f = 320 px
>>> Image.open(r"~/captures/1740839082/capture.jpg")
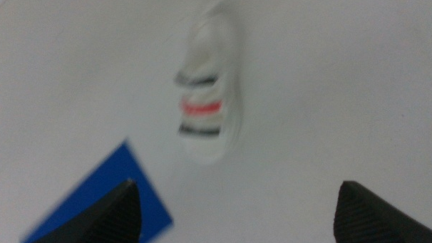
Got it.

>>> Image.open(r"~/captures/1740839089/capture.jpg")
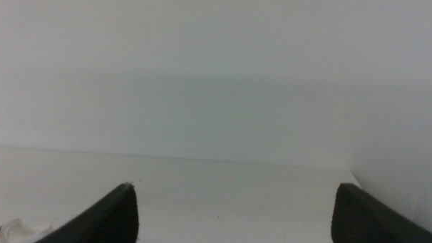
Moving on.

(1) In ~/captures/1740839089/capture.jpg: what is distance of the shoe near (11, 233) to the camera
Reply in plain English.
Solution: Estimated at 42.4 cm.
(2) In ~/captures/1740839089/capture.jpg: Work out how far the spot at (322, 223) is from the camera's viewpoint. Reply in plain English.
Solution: Close to 48.4 cm.
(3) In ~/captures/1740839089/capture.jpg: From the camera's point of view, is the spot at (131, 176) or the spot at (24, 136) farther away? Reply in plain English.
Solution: The spot at (24, 136) is further.
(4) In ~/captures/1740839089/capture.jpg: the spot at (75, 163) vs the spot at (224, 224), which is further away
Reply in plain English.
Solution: The spot at (75, 163) lies farther out.
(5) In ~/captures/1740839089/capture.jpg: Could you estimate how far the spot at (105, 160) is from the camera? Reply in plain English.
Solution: Estimated at 65.8 cm.
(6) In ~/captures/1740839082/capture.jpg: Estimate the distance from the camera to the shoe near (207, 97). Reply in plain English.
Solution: Its depth is about 27.0 cm.
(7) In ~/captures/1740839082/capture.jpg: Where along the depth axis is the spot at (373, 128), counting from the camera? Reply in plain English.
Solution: Depth: 26.4 cm.
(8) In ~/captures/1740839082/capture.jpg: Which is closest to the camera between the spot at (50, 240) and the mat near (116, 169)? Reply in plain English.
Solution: The spot at (50, 240), by the look of it.
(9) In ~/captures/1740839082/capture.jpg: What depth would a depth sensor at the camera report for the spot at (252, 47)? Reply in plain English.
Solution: Around 30.5 cm.
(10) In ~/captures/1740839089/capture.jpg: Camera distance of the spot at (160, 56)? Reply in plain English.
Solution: Its depth is about 61.9 cm.
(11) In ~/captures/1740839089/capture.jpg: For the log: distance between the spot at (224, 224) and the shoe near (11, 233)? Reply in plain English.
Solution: The distance is about 28.6 cm.
